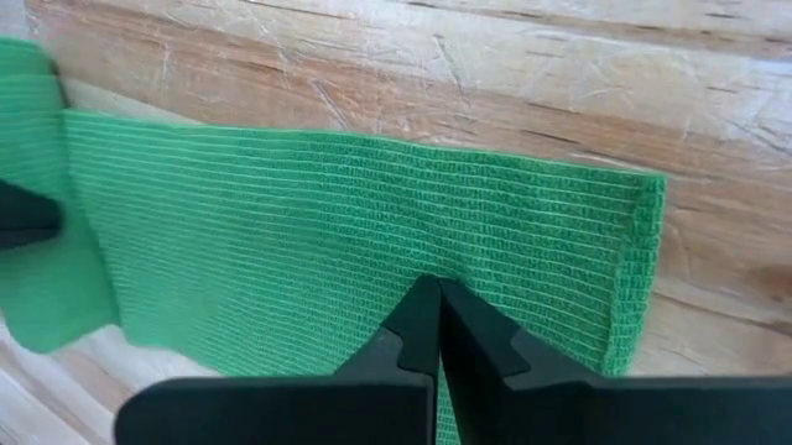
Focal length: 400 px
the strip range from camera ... 107 mm.
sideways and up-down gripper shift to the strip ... Left by 19 mm / up by 10 mm.
